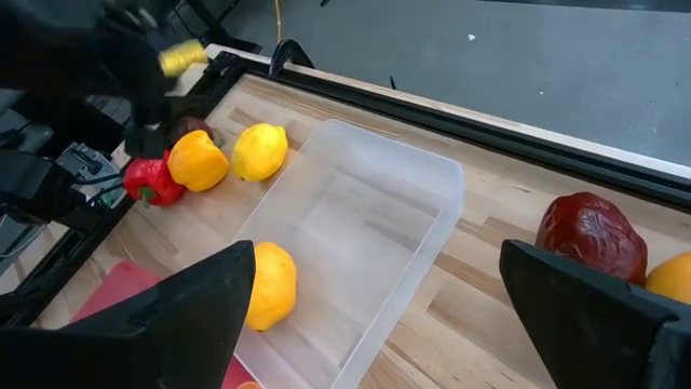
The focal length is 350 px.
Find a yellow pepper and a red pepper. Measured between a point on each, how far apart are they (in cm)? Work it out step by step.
Yellow pepper: at (198, 161), depth ≈ 49.3 cm
Red pepper: at (149, 185), depth ≈ 51.3 cm
Offset in the image plane ≈ 8.8 cm
Depth offset = 51.3 - 49.3 = 2.0 cm
Total distance = √(offset in the image plane² + depth offset²) = √(8.8² + 2.0²) = 9.0 cm
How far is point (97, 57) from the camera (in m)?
0.299
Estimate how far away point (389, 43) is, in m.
1.870
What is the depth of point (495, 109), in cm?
141.1
